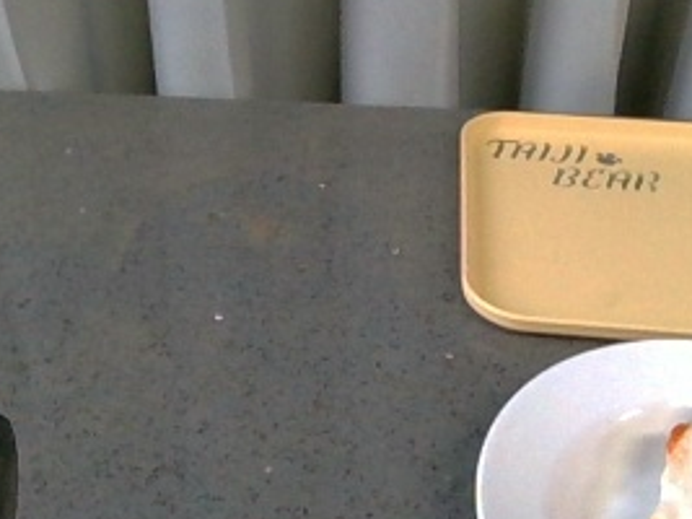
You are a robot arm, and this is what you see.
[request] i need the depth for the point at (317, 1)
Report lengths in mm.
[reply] About 699mm.
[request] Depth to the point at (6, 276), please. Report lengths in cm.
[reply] About 54.7cm.
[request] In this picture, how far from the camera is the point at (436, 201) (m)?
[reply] About 0.618m.
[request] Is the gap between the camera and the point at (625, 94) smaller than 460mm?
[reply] No.
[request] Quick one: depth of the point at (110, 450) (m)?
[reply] About 0.441m.
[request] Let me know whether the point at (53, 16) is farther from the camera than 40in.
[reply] No.
